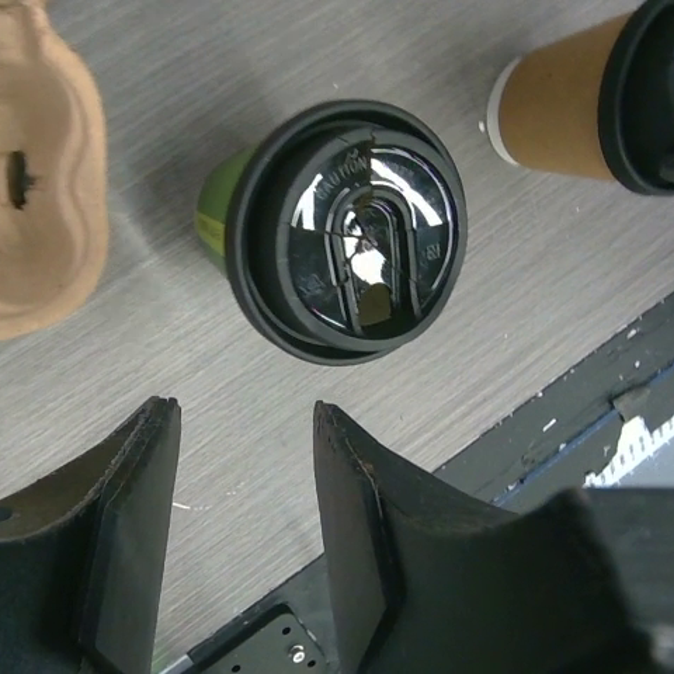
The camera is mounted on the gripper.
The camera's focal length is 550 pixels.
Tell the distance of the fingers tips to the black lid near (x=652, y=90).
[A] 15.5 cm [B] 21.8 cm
B
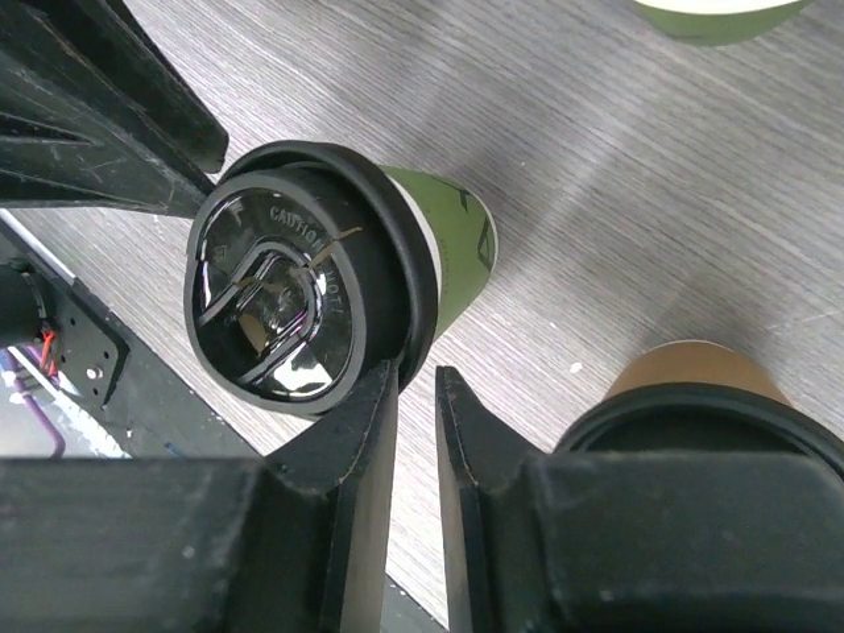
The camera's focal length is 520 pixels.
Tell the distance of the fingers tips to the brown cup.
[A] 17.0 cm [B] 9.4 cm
B
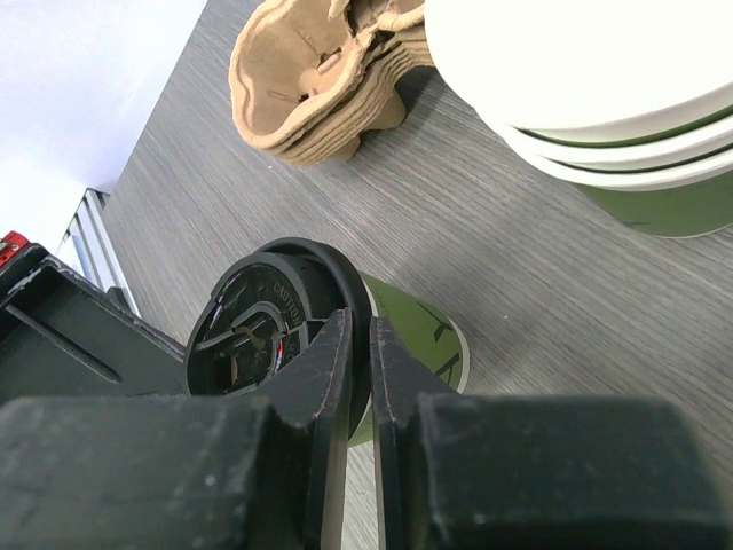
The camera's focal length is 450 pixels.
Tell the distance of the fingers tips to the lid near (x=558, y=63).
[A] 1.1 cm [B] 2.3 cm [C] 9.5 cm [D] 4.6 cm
C
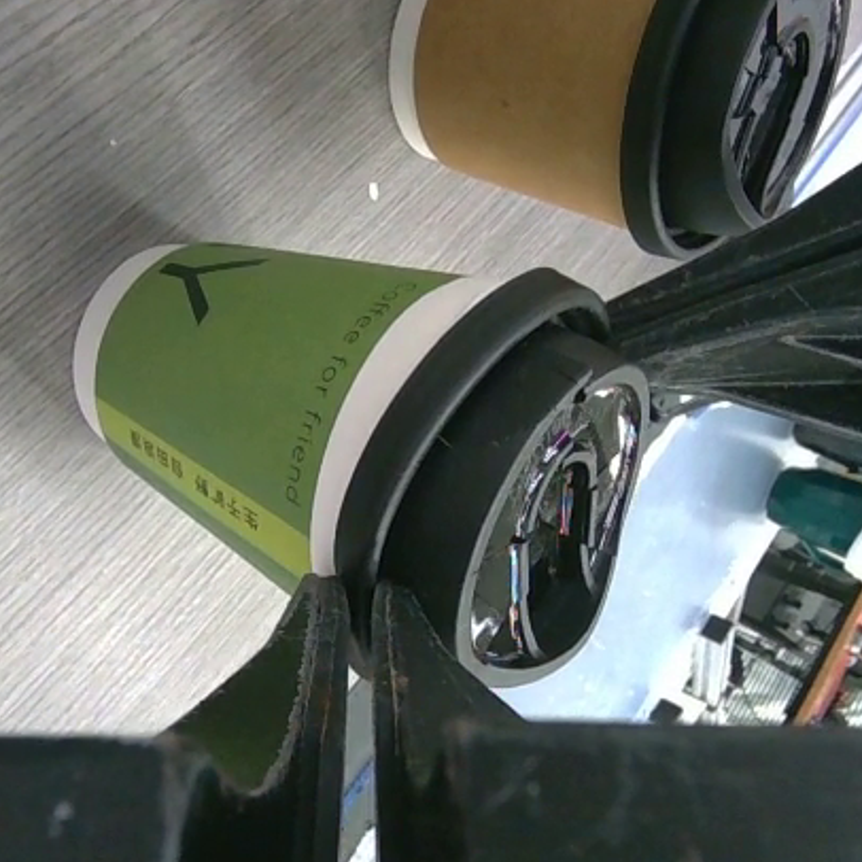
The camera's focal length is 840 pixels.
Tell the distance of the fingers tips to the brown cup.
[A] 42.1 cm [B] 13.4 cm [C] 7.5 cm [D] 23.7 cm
B
